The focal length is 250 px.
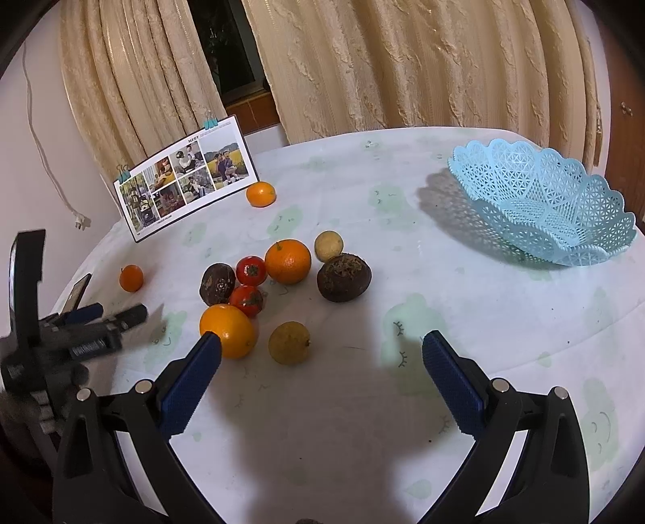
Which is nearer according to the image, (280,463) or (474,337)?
(280,463)

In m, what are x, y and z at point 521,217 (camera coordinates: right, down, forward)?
(0.204, -0.047, 0.187)

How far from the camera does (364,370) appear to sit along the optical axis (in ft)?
0.452

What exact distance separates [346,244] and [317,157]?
11.35 inches

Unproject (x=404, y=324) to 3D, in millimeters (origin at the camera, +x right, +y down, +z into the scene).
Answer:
(56, 39, 153)

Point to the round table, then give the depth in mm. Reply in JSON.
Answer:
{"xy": [444, 306], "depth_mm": 153}

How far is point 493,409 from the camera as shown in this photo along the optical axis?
5.2 cm

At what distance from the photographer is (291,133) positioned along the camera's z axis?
63.6 cm

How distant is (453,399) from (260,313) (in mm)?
155

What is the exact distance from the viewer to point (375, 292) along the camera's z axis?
0.180m

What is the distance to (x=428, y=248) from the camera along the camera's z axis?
0.198 m

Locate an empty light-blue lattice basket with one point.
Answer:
(544, 201)

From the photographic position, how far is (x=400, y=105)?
53.0 cm

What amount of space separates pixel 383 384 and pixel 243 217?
28.7cm

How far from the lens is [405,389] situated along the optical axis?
121 mm

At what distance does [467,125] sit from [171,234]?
0.792 metres

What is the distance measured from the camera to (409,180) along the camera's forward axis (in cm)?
29.7

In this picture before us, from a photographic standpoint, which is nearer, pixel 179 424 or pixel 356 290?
pixel 179 424

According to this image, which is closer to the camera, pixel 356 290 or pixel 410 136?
pixel 356 290
